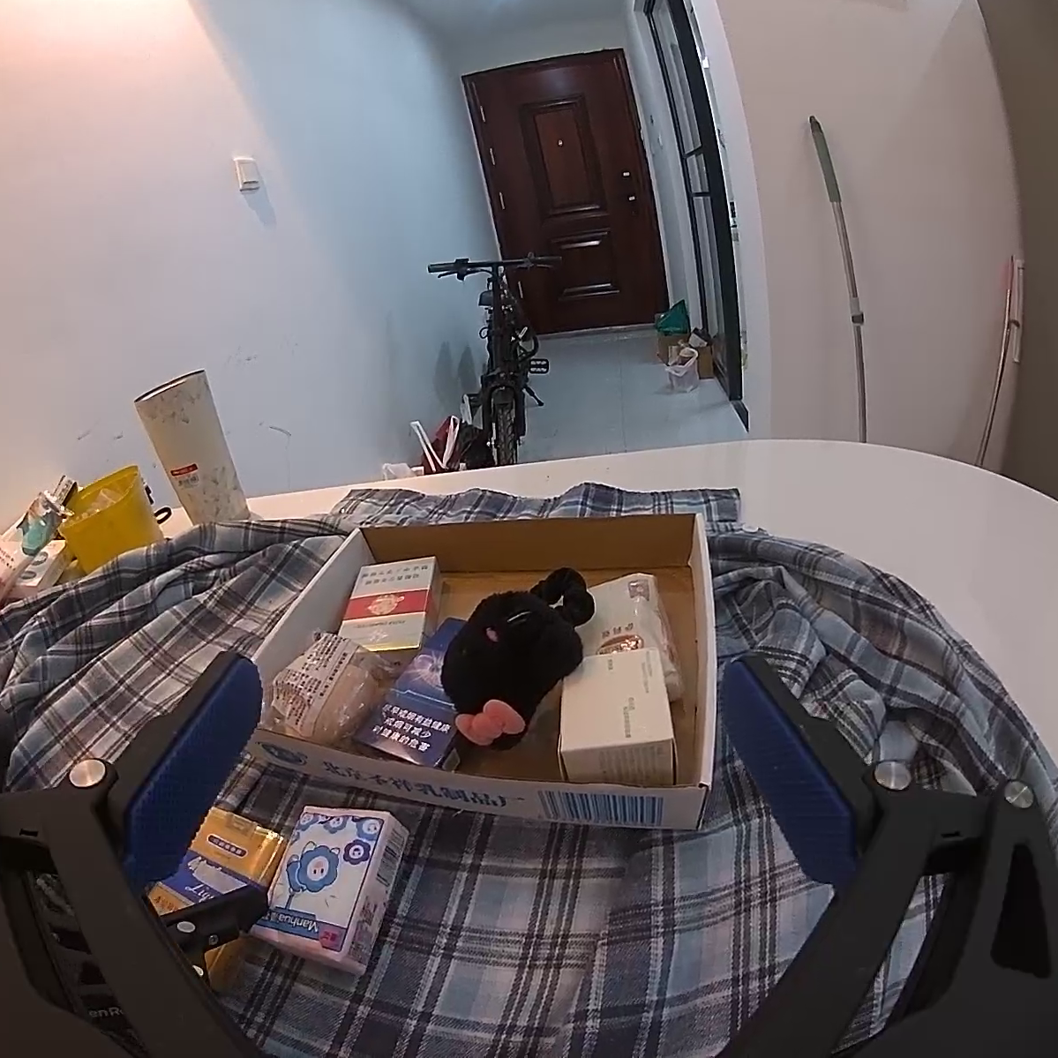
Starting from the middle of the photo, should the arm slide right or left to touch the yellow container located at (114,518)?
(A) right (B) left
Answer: B
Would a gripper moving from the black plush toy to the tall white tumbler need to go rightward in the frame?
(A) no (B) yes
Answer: A
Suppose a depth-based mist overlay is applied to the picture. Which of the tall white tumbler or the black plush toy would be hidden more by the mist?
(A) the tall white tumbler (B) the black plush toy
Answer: A
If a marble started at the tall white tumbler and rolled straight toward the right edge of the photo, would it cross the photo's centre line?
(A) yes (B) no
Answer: A
